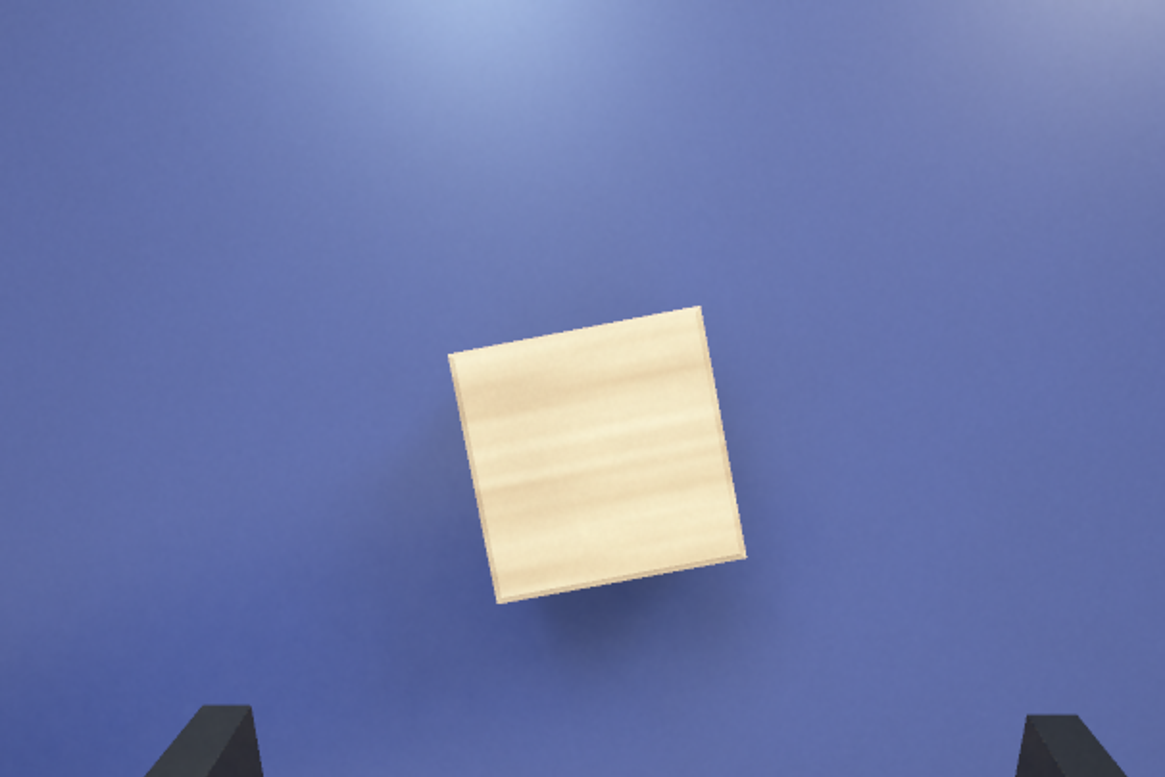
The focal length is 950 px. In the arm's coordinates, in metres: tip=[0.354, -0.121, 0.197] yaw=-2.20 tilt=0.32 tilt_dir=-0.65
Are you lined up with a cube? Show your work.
Cube: pixel (598, 454)
Going straight down, the gripper lands at: (632, 573)
Error right in the image ~ -0.007 m
Error up in the image ~ 0.030 m
Image right, in the arm's axes = (cos(yaw), sin(yaw)) = (cos(-2.20), sin(-2.20)) = (-0.589, -0.808)
Image up, in the arm's axes = (-sin(yaw), cos(yaw)) = (0.808, -0.589)
Move = error right * image right + error up * image up = -0.007 * (-0.589, -0.808) + 0.030 * (0.808, -0.589) = (0.028, -0.012) m
New position = tip + move = (0.354, -0.121) + (0.028, -0.012) = (0.382, -0.133) m
Distance to move = sqrt(0.028**2 + (-0.012)**2) = 0.030 m
Lined up (within 0.02 m)? 0.030 >= 0.02, so no
